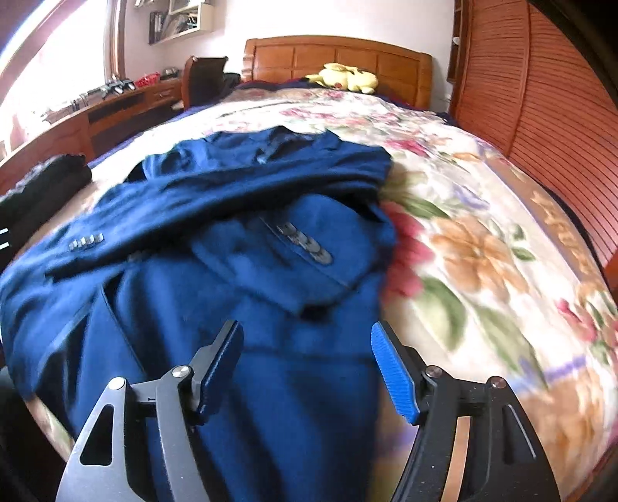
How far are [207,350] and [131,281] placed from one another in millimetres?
130

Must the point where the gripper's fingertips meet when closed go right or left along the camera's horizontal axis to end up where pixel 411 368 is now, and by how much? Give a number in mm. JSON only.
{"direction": "right", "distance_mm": 37}

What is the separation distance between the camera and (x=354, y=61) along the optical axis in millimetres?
1187

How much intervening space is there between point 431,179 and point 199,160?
42.2 centimetres

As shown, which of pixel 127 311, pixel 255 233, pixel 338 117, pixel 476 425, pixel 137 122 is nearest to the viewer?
pixel 476 425

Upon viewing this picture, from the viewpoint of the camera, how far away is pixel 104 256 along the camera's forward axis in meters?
0.17

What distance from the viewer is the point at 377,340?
0.10m

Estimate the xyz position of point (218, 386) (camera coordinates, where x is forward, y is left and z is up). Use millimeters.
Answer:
(74, 32, -45)

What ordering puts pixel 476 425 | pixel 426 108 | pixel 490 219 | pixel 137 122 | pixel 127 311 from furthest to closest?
pixel 426 108 > pixel 137 122 > pixel 490 219 > pixel 127 311 > pixel 476 425

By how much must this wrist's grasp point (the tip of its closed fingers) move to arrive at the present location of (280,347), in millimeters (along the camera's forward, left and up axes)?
(13, 18, -17)

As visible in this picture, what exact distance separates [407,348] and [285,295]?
4.11 inches

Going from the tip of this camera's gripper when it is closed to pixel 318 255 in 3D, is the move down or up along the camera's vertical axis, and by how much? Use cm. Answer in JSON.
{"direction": "up", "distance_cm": 4.3}

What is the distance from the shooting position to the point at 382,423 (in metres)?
0.12

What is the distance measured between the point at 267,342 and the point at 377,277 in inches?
3.99

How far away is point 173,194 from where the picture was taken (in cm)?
24.2

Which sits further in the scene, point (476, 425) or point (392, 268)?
point (392, 268)

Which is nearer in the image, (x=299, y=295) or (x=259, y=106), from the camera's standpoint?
(x=299, y=295)

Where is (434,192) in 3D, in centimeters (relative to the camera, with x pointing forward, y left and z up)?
(34.6, -21.4, 11.8)

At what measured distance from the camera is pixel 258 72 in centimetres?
132.2

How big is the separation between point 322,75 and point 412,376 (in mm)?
1640

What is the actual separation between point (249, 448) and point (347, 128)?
742 millimetres

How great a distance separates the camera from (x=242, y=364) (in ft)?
0.43

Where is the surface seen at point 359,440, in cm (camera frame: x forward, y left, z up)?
(10.5, -3.0, -10.0)

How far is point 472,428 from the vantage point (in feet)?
0.17

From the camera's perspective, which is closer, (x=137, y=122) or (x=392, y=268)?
(x=392, y=268)

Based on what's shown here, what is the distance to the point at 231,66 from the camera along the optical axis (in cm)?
134.2

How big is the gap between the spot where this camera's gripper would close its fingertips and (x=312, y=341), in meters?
0.02
